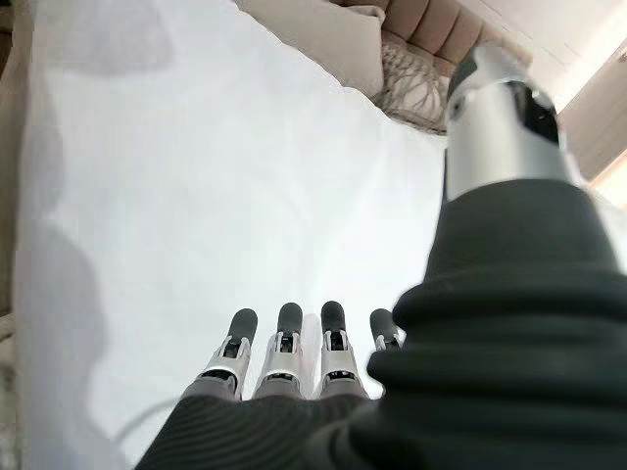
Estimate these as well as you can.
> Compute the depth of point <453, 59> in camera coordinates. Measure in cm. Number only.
138.2
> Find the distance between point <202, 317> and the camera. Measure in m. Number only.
0.233
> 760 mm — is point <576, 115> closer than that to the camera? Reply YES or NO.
NO
